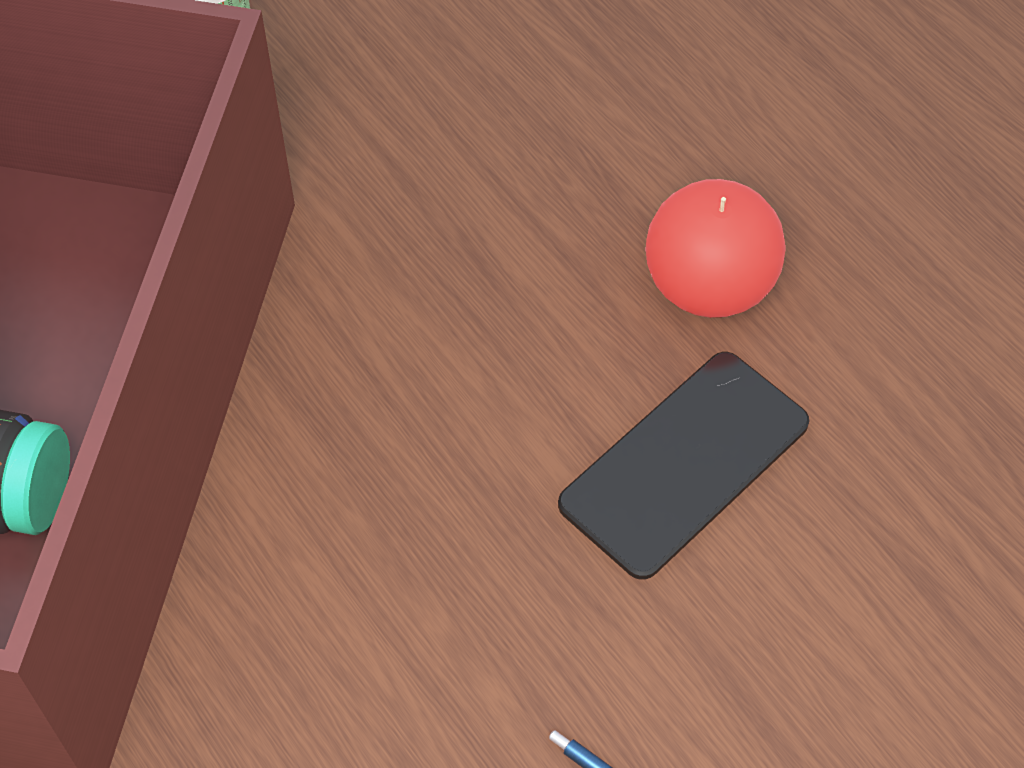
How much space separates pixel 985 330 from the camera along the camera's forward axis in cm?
103.6

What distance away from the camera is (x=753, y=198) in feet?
3.285

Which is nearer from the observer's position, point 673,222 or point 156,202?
point 673,222

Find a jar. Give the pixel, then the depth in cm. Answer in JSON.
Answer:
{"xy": [31, 472], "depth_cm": 91.7}

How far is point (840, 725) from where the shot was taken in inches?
35.86

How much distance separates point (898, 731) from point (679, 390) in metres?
0.224

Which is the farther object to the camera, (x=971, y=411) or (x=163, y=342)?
(x=971, y=411)

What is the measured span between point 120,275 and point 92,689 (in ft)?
0.965

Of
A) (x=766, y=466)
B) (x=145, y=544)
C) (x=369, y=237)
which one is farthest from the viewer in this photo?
(x=369, y=237)

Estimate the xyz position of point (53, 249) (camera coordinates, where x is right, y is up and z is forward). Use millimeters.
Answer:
(-274, 80, 1062)

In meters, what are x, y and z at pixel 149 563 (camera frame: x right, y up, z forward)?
(-0.185, -0.092, 0.907)

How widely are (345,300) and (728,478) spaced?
0.250m

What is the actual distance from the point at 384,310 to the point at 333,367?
0.158ft

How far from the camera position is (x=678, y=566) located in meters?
0.957

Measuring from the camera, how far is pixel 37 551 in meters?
0.959

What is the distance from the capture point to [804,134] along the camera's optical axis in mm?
1112

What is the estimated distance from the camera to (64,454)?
0.960 meters

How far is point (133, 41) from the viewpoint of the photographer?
967 mm
